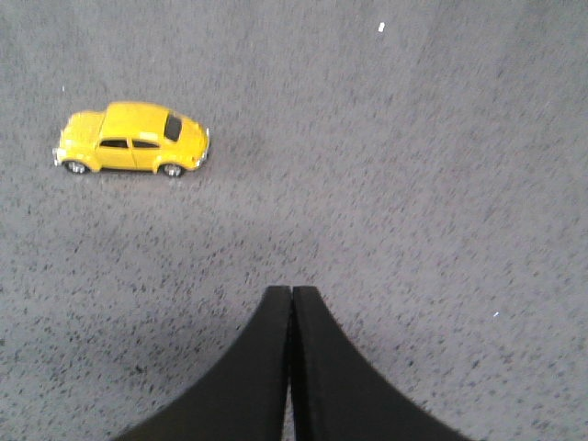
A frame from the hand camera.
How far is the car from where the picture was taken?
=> 31.6 cm
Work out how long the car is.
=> 10.5 cm
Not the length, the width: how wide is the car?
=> 4.8 cm
